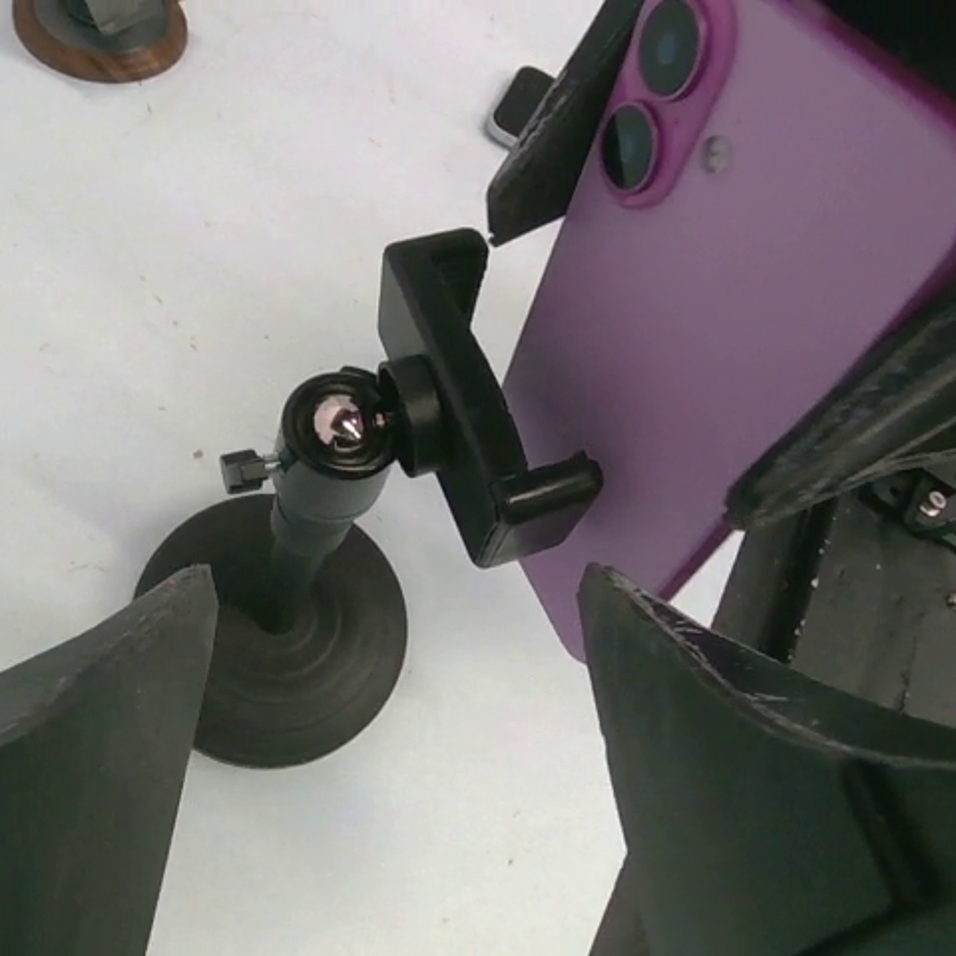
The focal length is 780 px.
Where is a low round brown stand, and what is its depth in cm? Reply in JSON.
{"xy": [52, 34], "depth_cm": 42.1}
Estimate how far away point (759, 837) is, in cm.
7.6
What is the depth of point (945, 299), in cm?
10.2
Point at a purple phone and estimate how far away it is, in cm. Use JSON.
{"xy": [779, 188], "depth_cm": 11.6}
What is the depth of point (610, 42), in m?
0.142
